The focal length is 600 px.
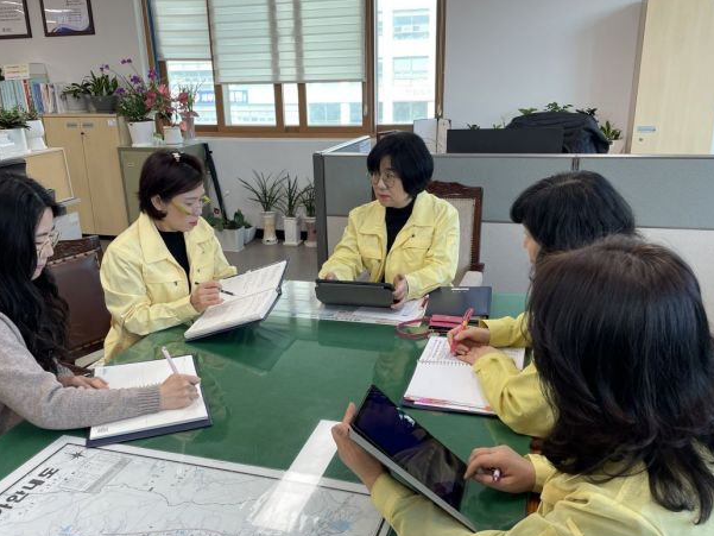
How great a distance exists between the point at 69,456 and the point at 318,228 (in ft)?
7.11

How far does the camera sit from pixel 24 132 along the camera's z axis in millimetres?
3540

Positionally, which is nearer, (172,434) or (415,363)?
(172,434)

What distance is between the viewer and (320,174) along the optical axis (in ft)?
10.1

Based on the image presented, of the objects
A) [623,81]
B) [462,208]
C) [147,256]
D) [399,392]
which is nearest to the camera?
[399,392]

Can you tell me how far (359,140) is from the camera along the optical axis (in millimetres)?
3427

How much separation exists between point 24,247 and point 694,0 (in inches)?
171

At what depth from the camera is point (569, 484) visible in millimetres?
759

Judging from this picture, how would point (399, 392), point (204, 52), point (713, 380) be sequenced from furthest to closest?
point (204, 52), point (399, 392), point (713, 380)

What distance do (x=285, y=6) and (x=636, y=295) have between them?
199 inches

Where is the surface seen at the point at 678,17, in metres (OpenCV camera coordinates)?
(2.09, -1.63, 4.12)

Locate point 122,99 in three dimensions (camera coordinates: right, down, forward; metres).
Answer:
(-2.05, -1.47, 5.22)

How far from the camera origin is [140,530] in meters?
0.87

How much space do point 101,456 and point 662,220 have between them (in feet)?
8.20

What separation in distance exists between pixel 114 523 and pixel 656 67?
14.6 feet

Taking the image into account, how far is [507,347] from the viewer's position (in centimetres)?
147

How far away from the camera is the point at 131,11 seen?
5.41 meters

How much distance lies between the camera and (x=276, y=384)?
1.32m

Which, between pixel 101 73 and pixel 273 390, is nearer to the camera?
pixel 273 390

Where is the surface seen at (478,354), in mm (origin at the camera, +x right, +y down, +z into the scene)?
(275, 198, 1385)

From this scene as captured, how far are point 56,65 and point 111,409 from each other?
5694mm

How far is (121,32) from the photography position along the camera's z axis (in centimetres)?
550

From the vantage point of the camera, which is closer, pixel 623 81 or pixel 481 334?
pixel 481 334
